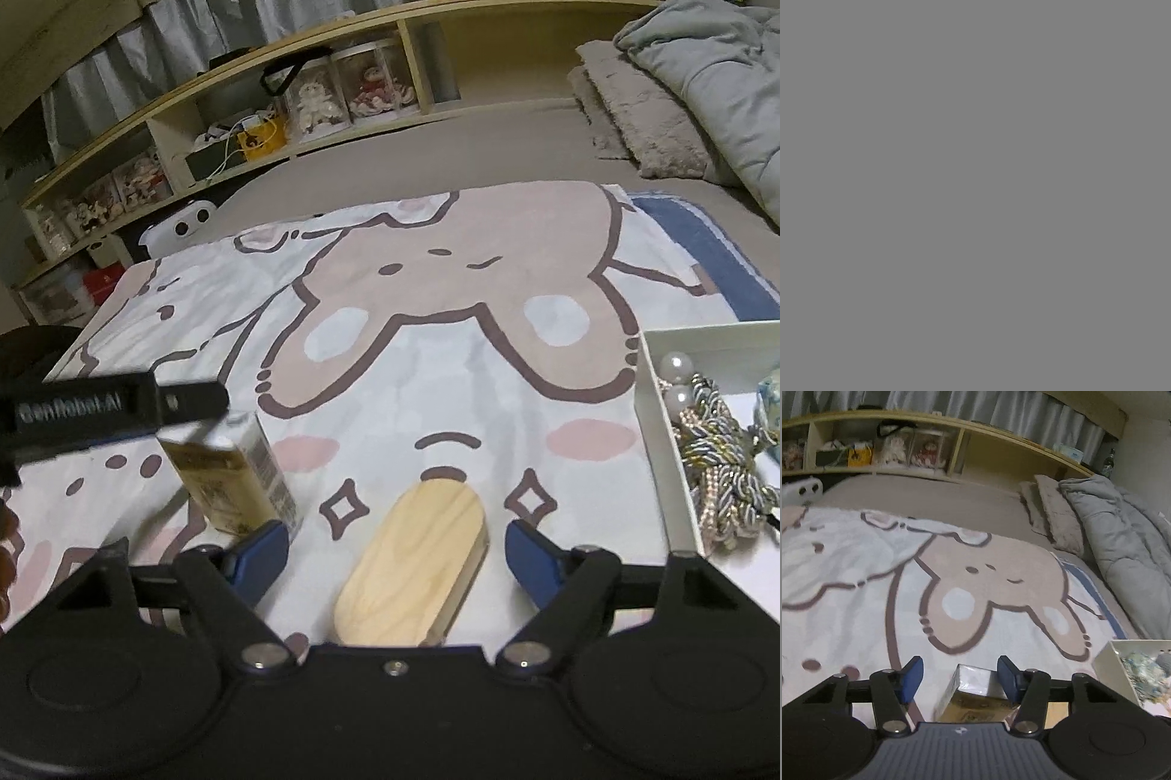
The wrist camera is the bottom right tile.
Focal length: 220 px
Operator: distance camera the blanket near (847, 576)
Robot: 28.3 cm
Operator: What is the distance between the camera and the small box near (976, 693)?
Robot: 11.8 cm
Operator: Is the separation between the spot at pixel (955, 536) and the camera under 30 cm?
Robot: No
